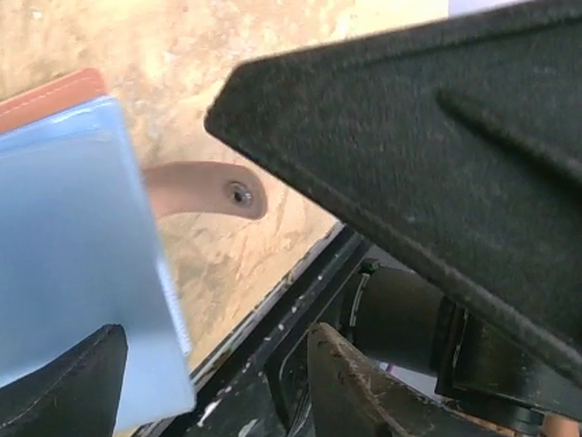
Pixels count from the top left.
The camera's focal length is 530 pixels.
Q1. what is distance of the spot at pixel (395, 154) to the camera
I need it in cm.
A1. 8.2 cm or so.

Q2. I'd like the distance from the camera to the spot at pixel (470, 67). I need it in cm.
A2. Its depth is about 7.9 cm.

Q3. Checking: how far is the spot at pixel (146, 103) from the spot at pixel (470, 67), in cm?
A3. Roughly 13.7 cm.

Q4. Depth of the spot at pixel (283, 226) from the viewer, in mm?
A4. About 289 mm from the camera.

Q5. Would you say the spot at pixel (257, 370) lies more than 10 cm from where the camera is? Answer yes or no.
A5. Yes.

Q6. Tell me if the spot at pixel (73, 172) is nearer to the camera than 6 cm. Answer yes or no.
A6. No.

